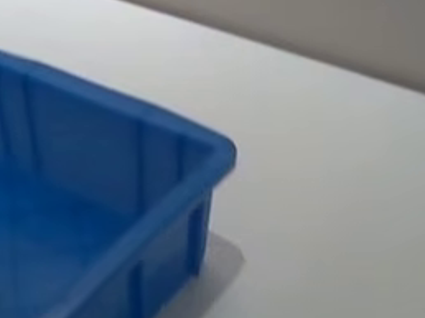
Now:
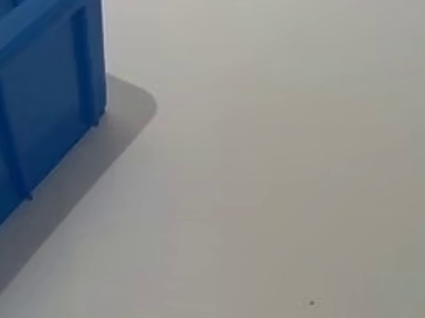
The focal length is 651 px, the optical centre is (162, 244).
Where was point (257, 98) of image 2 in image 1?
[326, 259]
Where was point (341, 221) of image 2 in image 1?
out of view
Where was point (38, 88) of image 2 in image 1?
[163, 255]
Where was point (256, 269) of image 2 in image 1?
out of view
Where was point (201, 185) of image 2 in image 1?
out of view
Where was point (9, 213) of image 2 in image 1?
out of view
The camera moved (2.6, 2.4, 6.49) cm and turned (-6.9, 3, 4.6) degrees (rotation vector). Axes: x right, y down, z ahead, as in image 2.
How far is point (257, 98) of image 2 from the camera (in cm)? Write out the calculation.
In image 1: (326, 259)
Lens distortion: small
With the camera's turn undone = (326, 259) rotated by (6.9, -3, -4.6) degrees = (289, 169)
Disparity in y = 169 − 98 = 71 px
Pixels from centre = 169 − 244 = -75 px
Depth = (focal length × move down − pixels from centre × move ahead) ÷ disparity = (651 × 2.4 − (-75) × 6.49) ÷ 71 = (1562.4 − (-486.75)) ÷ 71 = 2049.15 ÷ 71 = 28.9 cm
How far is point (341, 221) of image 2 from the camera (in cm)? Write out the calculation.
In image 1: out of view, so can't triangulate
Depth by eye ≈ 23.6 cm
